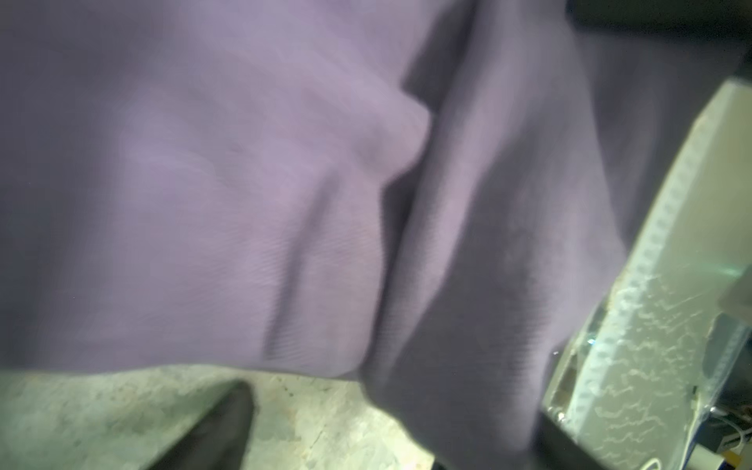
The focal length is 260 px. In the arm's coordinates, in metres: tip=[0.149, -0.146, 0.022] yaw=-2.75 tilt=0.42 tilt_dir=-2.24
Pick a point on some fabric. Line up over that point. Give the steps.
Fabric: at (327, 188)
Going straight down, the gripper lands at: (372, 387)
Error right in the picture ≈ -0.012 m
Error up in the picture ≈ 0.067 m
Picture right, in the arm's axes = (cos(yaw), sin(yaw)) = (cos(-2.75), sin(-2.75)) = (-0.924, -0.382)
Picture up, in the arm's axes = (-sin(yaw), cos(yaw)) = (0.382, -0.924)
Move = error right × picture right + error up × picture up = -0.012 × (-0.924, -0.382) + 0.067 × (0.382, -0.924) = (0.037, -0.057) m
Target = tip + move = (0.149, -0.146) + (0.037, -0.057) = (0.186, -0.203) m
Length of the move = √(0.037² + (-0.057)²) = 0.068 m
Lined up already (within 0.02 m)? 0.068 ≥ 0.02, so no
